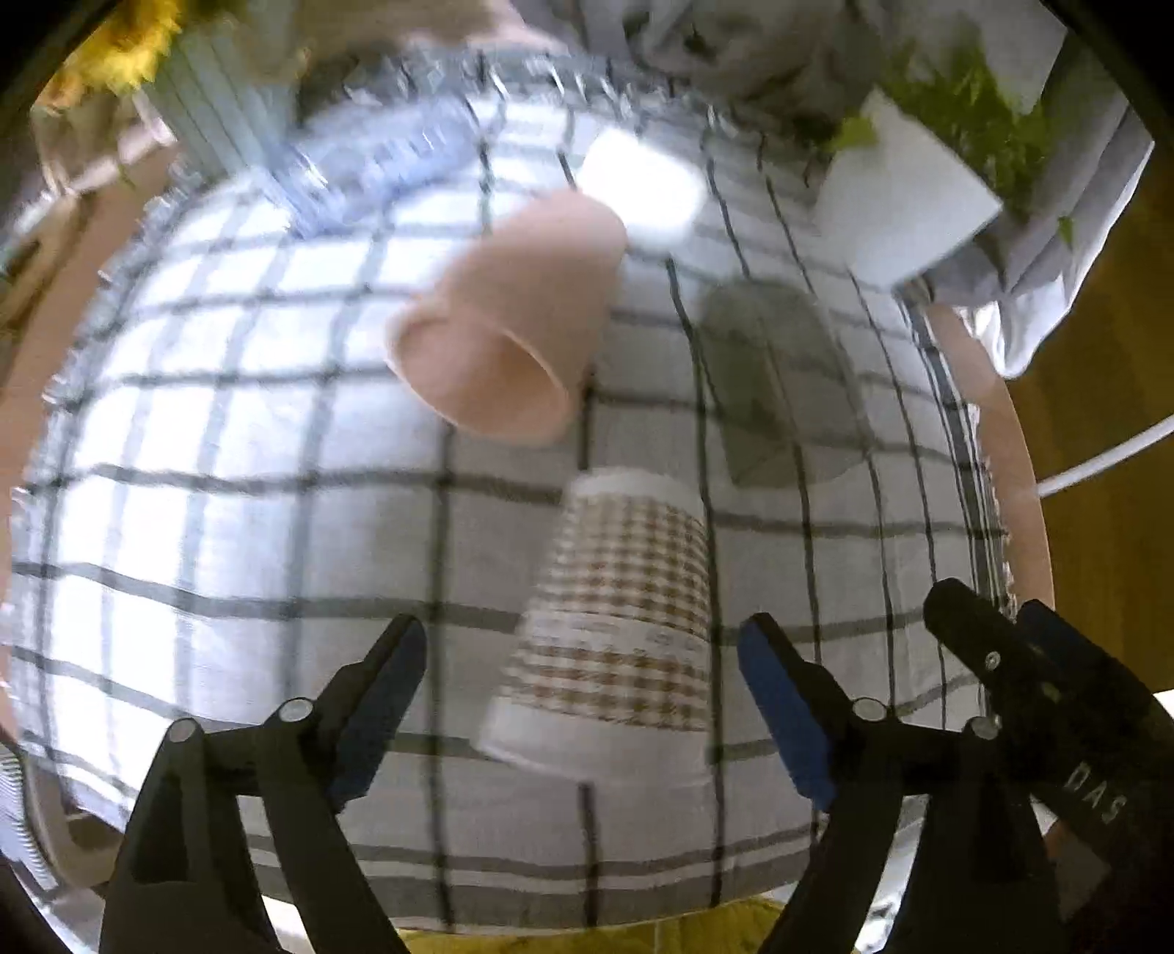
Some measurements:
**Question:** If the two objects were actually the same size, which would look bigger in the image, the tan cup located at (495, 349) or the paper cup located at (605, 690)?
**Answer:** the paper cup

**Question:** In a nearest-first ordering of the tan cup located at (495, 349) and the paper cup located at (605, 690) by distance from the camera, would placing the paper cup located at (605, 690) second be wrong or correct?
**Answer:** wrong

